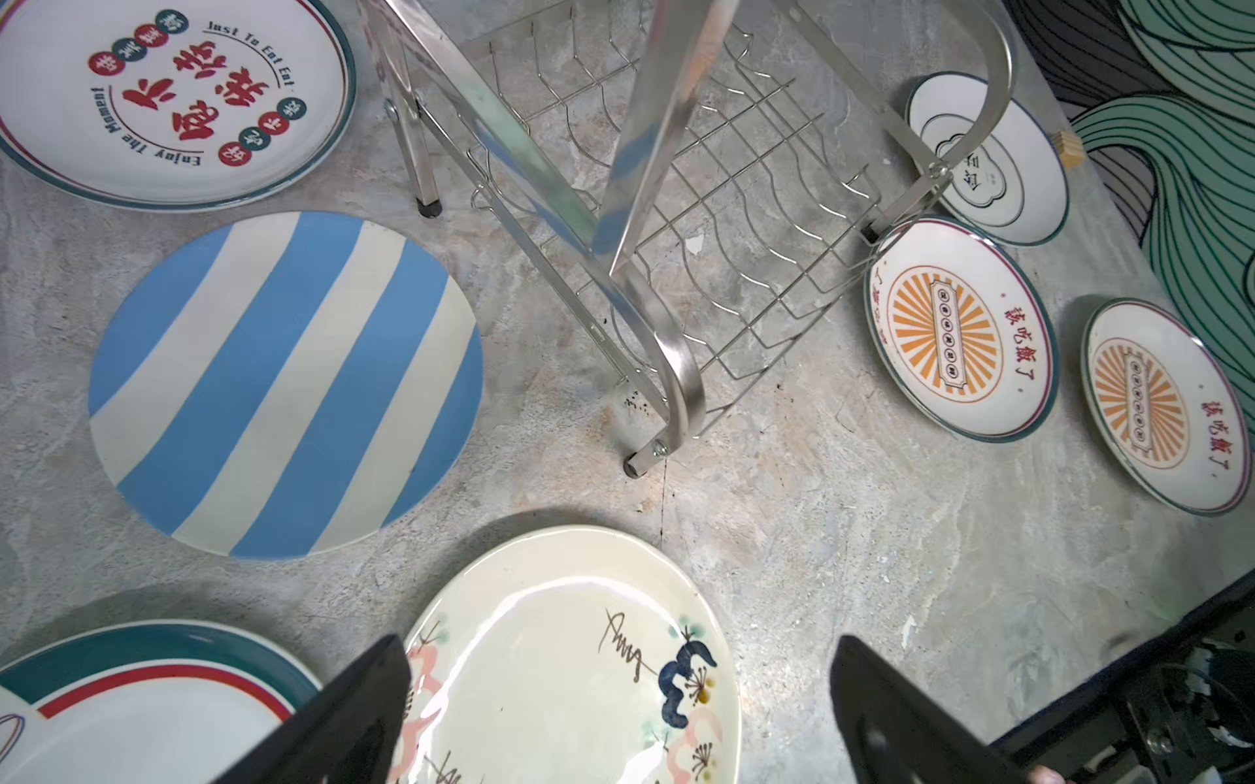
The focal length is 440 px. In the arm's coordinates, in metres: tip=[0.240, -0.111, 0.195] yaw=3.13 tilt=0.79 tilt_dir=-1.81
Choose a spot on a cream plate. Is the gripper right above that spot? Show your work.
Cream plate: at (568, 651)
Going straight down, the gripper lands at: (547, 589)
Offset right in the picture ≈ 0.013 m
Offset up in the picture ≈ -0.032 m
Picture right, in the arm's axes = (cos(yaw), sin(yaw)) = (cos(3.13), sin(3.13)) = (-1.000, 0.012)
Picture up, in the arm's axes = (-sin(yaw), cos(yaw)) = (-0.012, -1.000)
Move = offset right × picture right + offset up × picture up = 0.013 × (-1.000, 0.012) + (-0.032) × (-0.012, -1.000) = (-0.013, 0.032) m
Target = tip + move = (0.240, -0.111) + (-0.013, 0.032) = (0.227, -0.079) m
Length of the move = √((-0.013)² + 0.032²) = 0.035 m
Lined up (within 0.02 m)? 0.035 ≥ 0.02, so no
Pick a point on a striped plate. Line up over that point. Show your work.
Striped plate: at (289, 366)
Going straight down, the gripper lands at: (547, 589)
Offset right in the picture ≈ -0.159 m
Offset up in the picture ≈ 0.122 m
Picture right, in the arm's axes = (cos(yaw), sin(yaw)) = (cos(3.13), sin(3.13)) = (-1.000, 0.012)
Picture up, in the arm's axes = (-sin(yaw), cos(yaw)) = (-0.012, -1.000)
Move = offset right × picture right + offset up × picture up = -0.159 × (-1.000, 0.012) + 0.122 × (-0.012, -1.000) = (0.158, -0.124) m
Target = tip + move = (0.240, -0.111) + (0.158, -0.124) = (0.398, -0.235) m
Length of the move = √(0.158² + (-0.124)²) = 0.201 m
Lined up before moving (within 0.02 m)? 0.201 ≥ 0.02, so no
